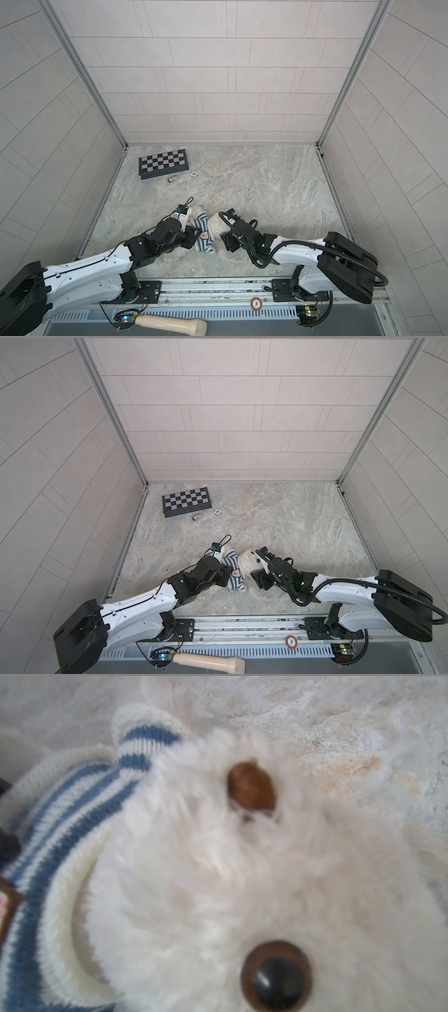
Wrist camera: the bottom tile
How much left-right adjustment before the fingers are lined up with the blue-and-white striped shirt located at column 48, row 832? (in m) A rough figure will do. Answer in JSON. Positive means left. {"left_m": 0.08}
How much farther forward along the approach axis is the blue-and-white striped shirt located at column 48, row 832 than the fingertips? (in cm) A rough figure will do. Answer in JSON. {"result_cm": 2}
